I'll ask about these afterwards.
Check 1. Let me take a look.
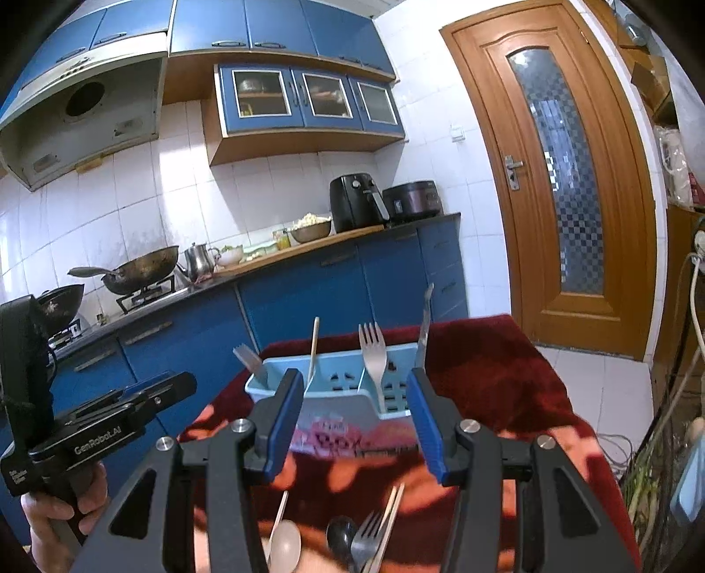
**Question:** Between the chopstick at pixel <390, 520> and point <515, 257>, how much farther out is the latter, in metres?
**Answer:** 1.058

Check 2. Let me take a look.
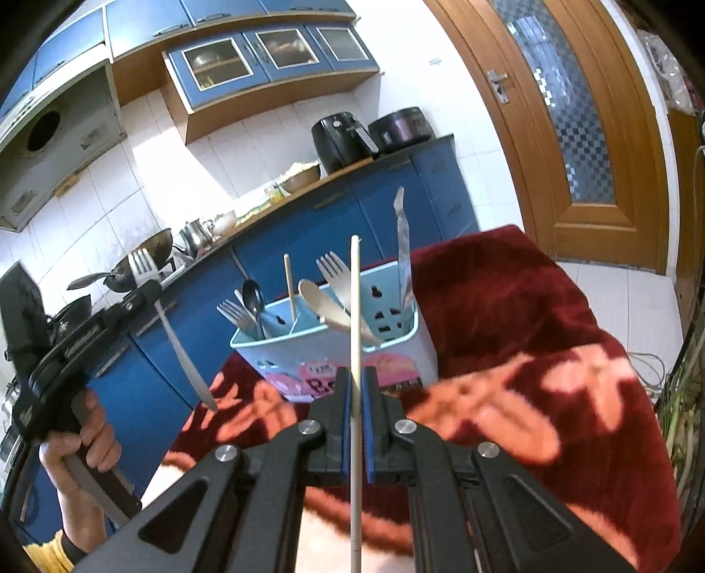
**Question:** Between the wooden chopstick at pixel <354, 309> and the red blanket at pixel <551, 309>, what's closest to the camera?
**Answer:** wooden chopstick

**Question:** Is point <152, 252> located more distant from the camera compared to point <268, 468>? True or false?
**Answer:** True

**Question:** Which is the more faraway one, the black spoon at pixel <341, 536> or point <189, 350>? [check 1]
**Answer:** point <189, 350>

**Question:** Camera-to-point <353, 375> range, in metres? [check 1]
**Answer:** 0.300

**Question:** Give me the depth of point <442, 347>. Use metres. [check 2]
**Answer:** 0.286

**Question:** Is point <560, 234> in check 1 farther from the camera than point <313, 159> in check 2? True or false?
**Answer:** False

